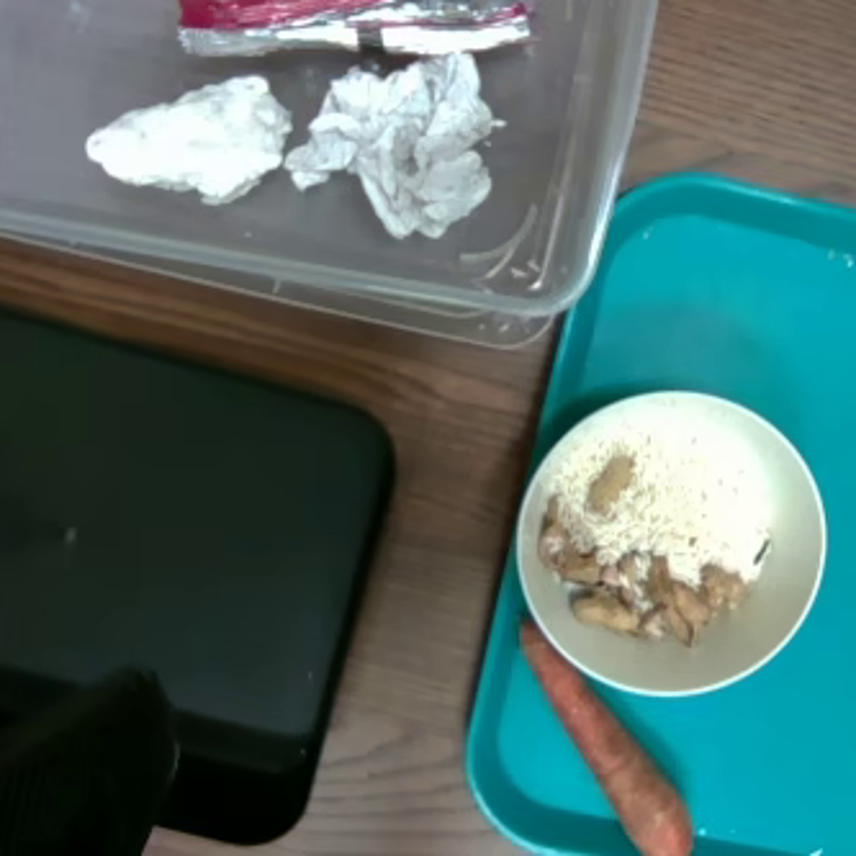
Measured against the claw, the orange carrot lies right.
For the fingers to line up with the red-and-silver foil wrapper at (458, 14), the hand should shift 3.6 centimeters to the left.
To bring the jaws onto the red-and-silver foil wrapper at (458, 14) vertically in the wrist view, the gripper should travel 7.0 centimeters up.
